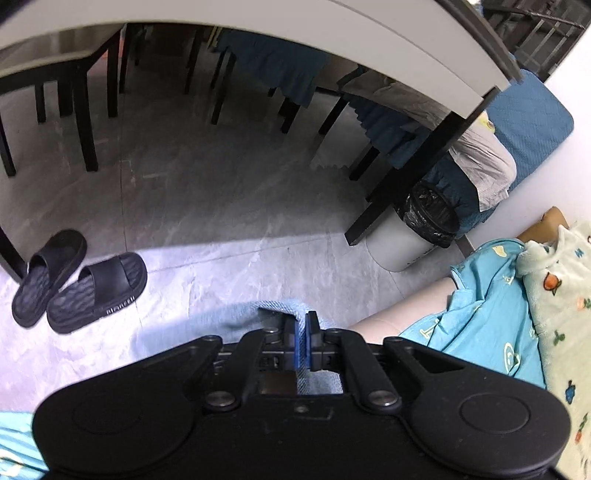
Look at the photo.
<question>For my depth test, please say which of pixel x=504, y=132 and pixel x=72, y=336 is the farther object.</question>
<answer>Pixel x=504, y=132</answer>
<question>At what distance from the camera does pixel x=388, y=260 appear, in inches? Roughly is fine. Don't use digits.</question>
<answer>Thirty-five inches</answer>
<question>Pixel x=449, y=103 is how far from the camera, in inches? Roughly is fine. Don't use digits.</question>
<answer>Seventeen inches</answer>
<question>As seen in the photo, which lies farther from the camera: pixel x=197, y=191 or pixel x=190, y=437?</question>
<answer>Pixel x=197, y=191</answer>
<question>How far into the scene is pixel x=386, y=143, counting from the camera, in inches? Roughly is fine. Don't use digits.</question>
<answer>Thirty-five inches</answer>
